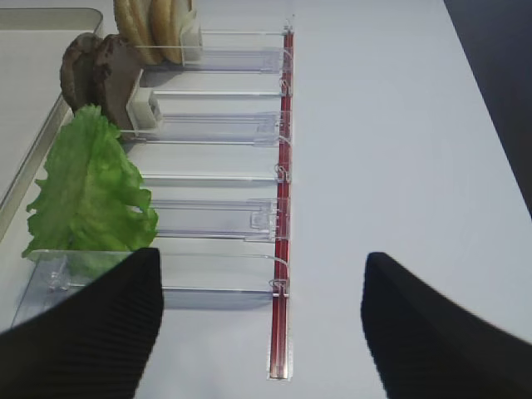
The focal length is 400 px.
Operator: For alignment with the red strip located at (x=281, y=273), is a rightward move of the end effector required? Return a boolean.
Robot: true
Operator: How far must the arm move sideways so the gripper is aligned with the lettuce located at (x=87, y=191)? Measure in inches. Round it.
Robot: 5 in left
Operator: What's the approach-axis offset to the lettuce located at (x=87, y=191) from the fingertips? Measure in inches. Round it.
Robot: 6 in
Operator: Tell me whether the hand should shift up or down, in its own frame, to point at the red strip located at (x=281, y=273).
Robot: down
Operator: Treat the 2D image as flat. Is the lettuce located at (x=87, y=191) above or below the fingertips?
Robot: above
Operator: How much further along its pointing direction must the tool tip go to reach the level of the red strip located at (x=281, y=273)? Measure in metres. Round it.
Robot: 0.16 m
